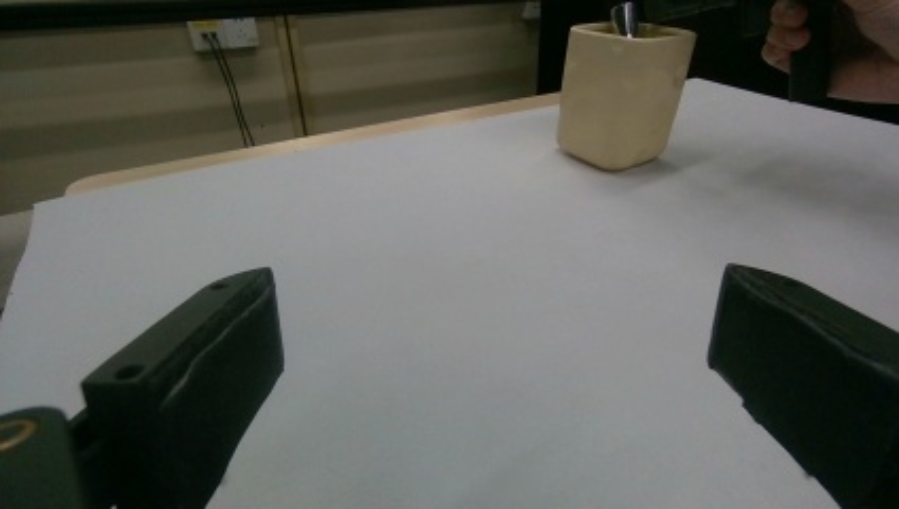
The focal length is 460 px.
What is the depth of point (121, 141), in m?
1.22
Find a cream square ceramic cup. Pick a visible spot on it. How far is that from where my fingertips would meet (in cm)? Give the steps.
Where the fingertips would meet: at (491, 281), depth ~ 11.2 cm
Cream square ceramic cup: at (626, 73), depth ~ 34.5 cm
Forward = object depth - fingertip depth = 34.5 - 11.2 = 23.3 cm
Right of the fingertips ~ 12.4 cm
Down from the fingertips ~ -14.3 cm
Straight-line distance = sqrt(forward**2 + right**2 + down**2) = sqrt(23.3**2 + 12.4**2 + (-14.3)**2) = 30.0 cm
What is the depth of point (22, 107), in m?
1.08
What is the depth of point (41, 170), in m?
1.16
